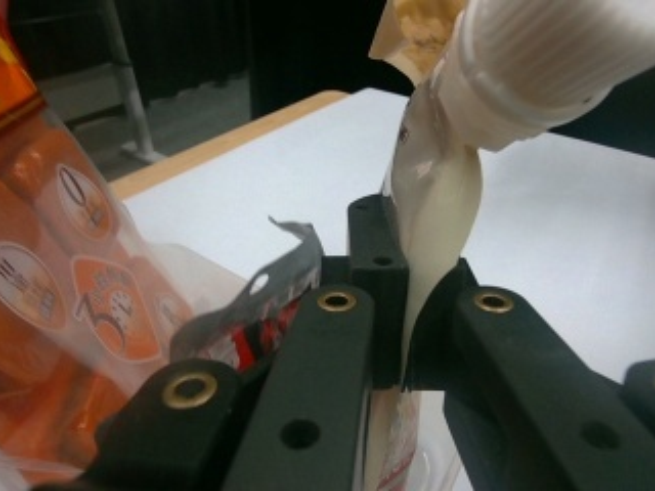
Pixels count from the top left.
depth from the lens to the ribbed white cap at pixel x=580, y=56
0.060 m
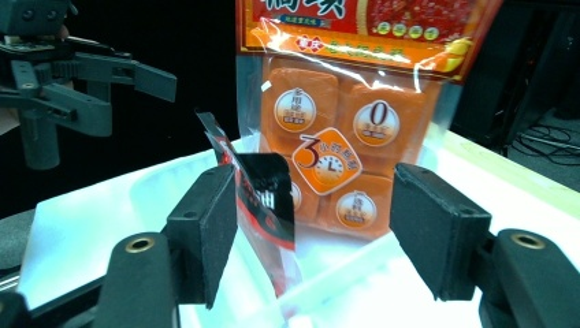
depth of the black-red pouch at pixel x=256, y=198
0.182 m
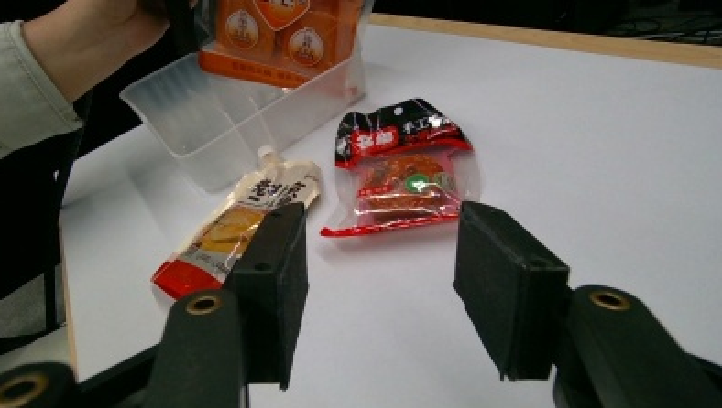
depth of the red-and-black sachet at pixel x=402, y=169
0.299 m
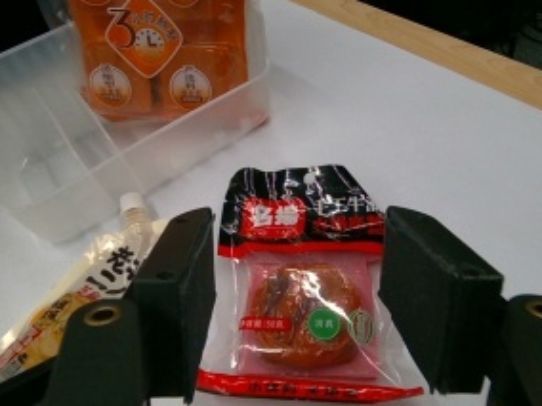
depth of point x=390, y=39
0.458 m
